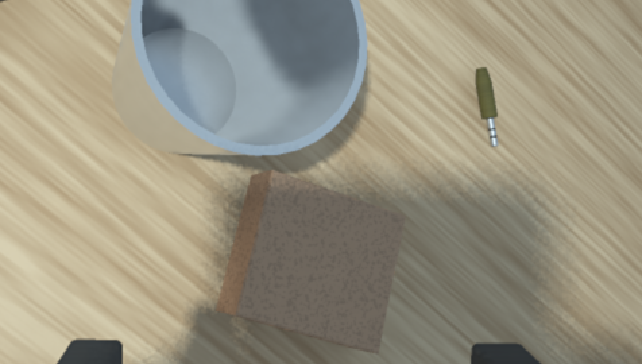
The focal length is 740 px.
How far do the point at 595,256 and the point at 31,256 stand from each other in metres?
0.28

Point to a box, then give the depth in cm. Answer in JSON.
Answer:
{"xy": [312, 262], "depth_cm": 29.5}

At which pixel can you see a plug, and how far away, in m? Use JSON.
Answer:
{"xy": [487, 101], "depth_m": 0.365}

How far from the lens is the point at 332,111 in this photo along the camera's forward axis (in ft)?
0.78

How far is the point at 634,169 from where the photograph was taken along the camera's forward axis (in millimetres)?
414

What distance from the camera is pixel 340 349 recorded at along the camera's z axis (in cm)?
32.4

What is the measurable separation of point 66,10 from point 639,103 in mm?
308

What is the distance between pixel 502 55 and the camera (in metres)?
0.38

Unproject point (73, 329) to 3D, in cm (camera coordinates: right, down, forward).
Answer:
(-9.2, 5.5, 27.4)

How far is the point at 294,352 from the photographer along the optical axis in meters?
0.31

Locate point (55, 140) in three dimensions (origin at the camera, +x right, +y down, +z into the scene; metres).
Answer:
(-0.102, -0.016, 0.277)

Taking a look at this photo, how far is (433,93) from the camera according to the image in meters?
0.36

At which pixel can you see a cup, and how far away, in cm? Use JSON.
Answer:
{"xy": [239, 39], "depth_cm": 29.5}

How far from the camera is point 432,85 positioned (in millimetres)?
360

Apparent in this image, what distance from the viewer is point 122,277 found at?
28.4 centimetres
